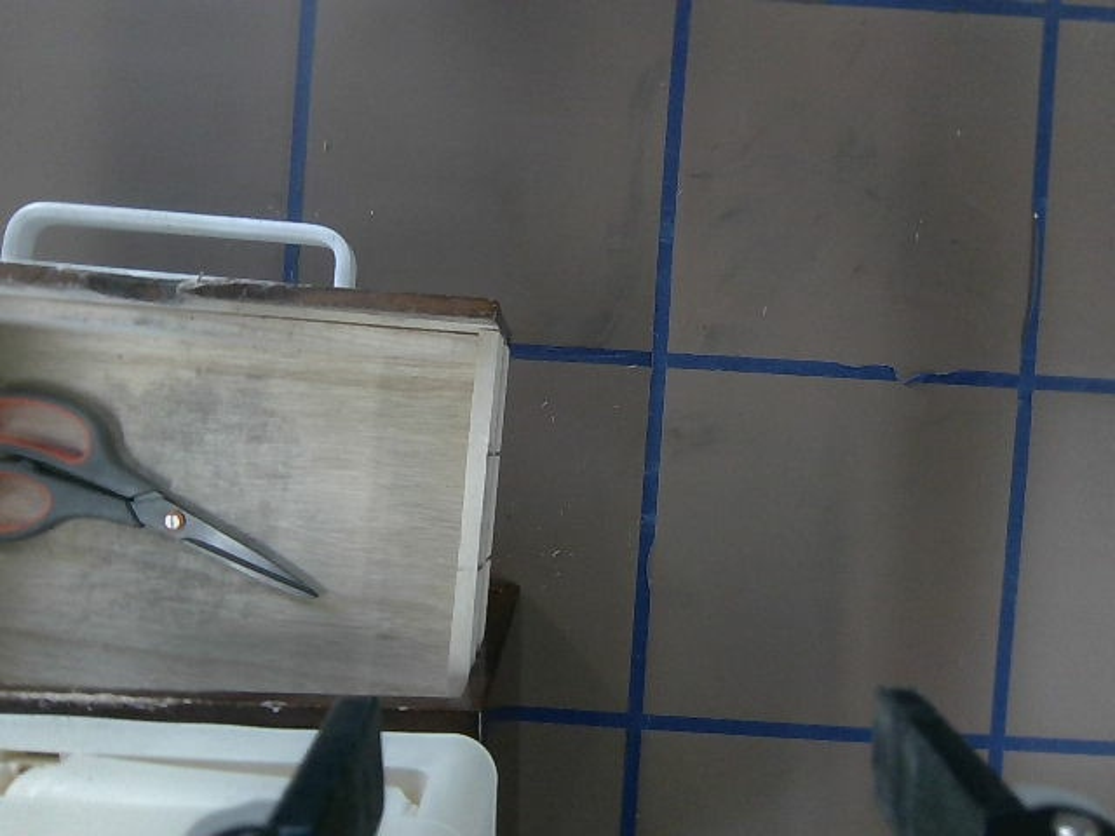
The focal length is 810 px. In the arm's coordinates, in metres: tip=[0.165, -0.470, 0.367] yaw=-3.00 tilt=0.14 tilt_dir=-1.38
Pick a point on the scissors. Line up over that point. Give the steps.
Scissors: pixel (63, 471)
Where the gripper would land: (590, 528)
Error right in the picture ≈ -0.269 m
Error up in the picture ≈ 0.047 m
Picture right, in the arm's axes = (cos(yaw), sin(yaw)) = (cos(-3.00), sin(-3.00)) = (-0.990, -0.141)
Picture up, in the arm's axes = (-sin(yaw), cos(yaw)) = (0.141, -0.990)
Move = error right * picture right + error up * picture up = -0.269 * (-0.990, -0.141) + 0.047 * (0.141, -0.990) = (0.273, -0.009) m
Target = tip + move = (0.165, -0.470) + (0.273, -0.009) = (0.438, -0.479) m
Distance to move = sqrt(0.273^2 + (-0.009)^2) = 0.273 m
Lined up to begin with (within 0.02 m)? 0.273 >= 0.02, so no
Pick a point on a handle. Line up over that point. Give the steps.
Handle: pixel (47, 431)
Where the gripper would land: (590, 528)
Error right in the picture ≈ -0.279 m
Error up in the picture ≈ 0.068 m
Picture right, in the arm's axes = (cos(yaw), sin(yaw)) = (cos(-3.00), sin(-3.00)) = (-0.990, -0.141)
Picture up, in the arm's axes = (-sin(yaw), cos(yaw)) = (0.141, -0.990)
Move = error right * picture right + error up * picture up = -0.279 * (-0.990, -0.141) + 0.068 * (0.141, -0.990) = (0.286, -0.028) m
Target = tip + move = (0.165, -0.470) + (0.286, -0.028) = (0.451, -0.498) m
Distance to move = sqrt(0.286^2 + (-0.028)^2) = 0.287 m
Lined up to begin with (within 0.02 m)? 0.287 >= 0.02, so no
